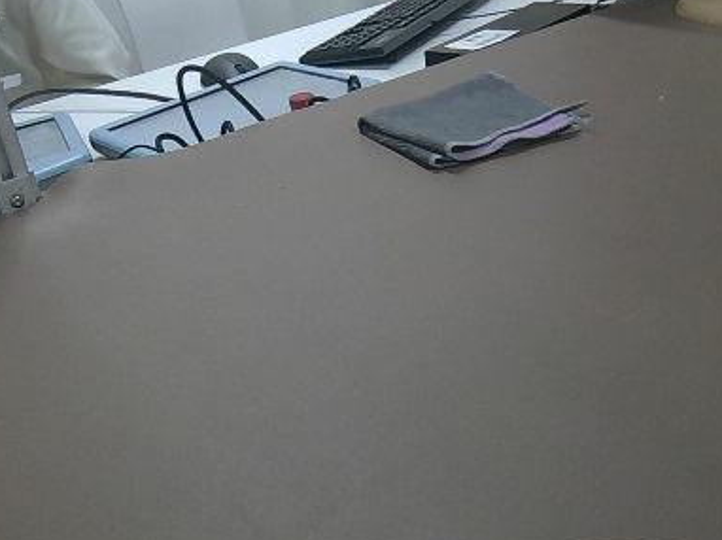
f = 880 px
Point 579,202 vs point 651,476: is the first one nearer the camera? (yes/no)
No

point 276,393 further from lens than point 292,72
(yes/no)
No

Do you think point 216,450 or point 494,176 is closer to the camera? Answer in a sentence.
The nearer to the camera, of point 216,450 and point 494,176, is point 216,450.

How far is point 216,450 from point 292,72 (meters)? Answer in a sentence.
The vector from point 216,450 to point 292,72 has a length of 0.850 m.

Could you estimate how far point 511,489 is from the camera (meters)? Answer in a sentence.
The range from the camera to point 511,489 is 0.317 m.

